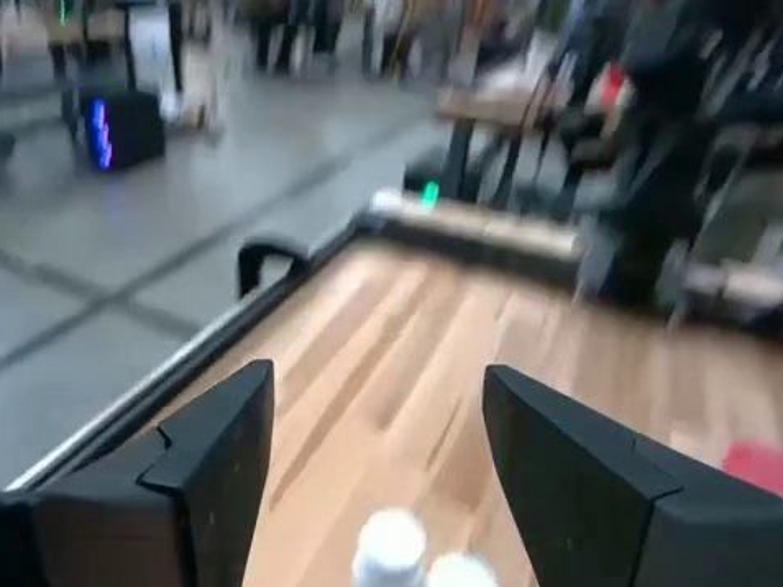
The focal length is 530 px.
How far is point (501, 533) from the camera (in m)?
0.38
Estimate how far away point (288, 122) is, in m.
4.57
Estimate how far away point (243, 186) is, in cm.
332.2
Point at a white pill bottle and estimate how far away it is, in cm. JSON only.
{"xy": [391, 541], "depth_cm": 29.5}
